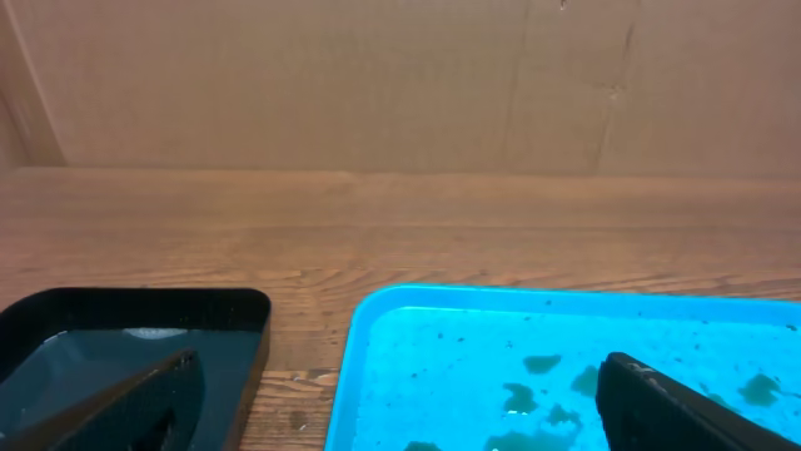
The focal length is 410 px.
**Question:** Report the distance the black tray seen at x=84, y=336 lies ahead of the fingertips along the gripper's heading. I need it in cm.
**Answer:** 16.9

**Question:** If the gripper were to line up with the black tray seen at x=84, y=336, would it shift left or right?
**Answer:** left

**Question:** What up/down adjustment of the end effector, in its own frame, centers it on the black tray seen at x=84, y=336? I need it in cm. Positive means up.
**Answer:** -13.9

